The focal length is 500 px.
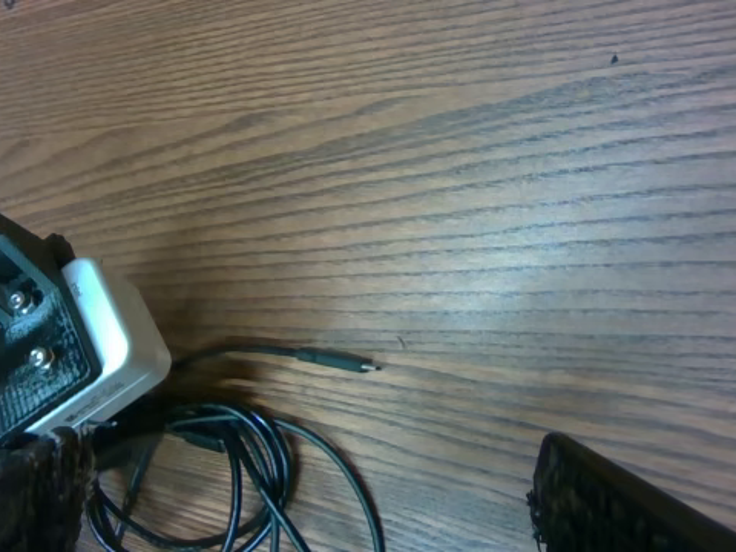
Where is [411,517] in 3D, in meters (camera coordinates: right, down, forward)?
(0.018, 0.105, 0.219)

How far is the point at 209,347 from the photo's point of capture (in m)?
0.258

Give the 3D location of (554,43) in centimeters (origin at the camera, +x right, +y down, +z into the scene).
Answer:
(7.7, -9.7, 21.5)

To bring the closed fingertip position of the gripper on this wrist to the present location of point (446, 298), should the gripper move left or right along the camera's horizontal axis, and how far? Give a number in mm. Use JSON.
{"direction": "right", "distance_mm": 43}

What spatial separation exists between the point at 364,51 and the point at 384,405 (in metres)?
0.169

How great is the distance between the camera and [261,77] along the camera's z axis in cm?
25.9

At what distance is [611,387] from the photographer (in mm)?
200

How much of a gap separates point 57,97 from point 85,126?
36 millimetres

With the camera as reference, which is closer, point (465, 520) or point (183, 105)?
point (465, 520)

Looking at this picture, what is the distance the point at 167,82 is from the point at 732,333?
0.294m

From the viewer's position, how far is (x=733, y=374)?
188 mm

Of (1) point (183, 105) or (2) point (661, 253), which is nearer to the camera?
(2) point (661, 253)

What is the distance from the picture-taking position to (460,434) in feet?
0.707

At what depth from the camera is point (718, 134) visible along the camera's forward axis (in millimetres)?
195

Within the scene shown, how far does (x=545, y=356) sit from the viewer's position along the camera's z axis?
0.208 m

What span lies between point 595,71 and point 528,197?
5.6 centimetres

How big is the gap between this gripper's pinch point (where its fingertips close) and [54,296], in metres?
0.098

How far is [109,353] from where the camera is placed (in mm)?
138

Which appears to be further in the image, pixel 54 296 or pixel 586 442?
pixel 586 442

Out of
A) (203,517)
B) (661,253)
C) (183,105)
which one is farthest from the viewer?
(183,105)

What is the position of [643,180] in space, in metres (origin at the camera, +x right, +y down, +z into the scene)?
(0.105, -0.037, 0.201)

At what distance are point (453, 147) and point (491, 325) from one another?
0.261 feet

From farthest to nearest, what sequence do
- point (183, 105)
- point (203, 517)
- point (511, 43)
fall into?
1. point (183, 105)
2. point (203, 517)
3. point (511, 43)

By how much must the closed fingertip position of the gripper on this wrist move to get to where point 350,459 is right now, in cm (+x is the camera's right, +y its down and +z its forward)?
(0.1, 5.0, 13.5)

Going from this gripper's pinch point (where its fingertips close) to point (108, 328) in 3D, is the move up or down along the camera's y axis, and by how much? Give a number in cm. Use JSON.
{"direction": "up", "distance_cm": 1.9}

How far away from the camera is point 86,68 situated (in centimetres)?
30.1

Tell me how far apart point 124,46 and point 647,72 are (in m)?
0.280
